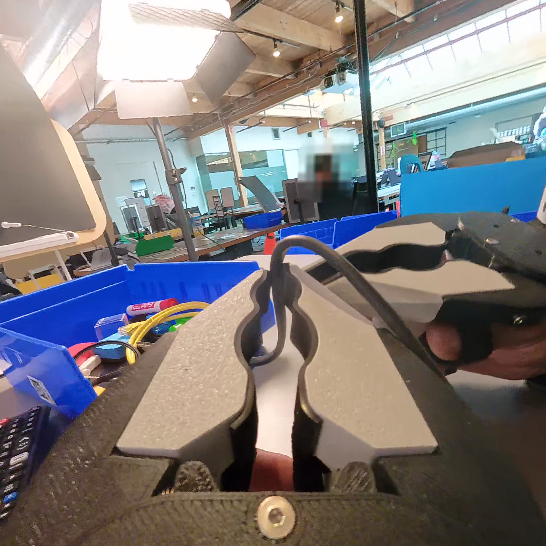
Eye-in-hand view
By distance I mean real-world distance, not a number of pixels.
[request] I'm wondering how far the spot at pixel (279, 511) is from the spot at pixel (344, 394). Answer in a sentence.
[reply] The 3D distance between the spot at pixel (344, 394) and the spot at pixel (279, 511) comes to 3 cm.
[request] What depth does the camera see the spot at pixel (321, 275) at? Answer in a sentence.
[reply] In camera coordinates, the spot at pixel (321, 275) has a depth of 17 cm.
[request] Which of the spot at pixel (344, 394) or the spot at pixel (97, 320) is the shorter distance from the camera? Answer in a sentence.
[reply] Between the spot at pixel (344, 394) and the spot at pixel (97, 320), the one more in the foreground is the spot at pixel (344, 394).
[request] What distance separates the spot at pixel (152, 458) from the spot at pixel (93, 24)? Answer in a sentence.
[reply] The real-world distance between the spot at pixel (152, 458) and the spot at pixel (93, 24) is approximately 436 cm.
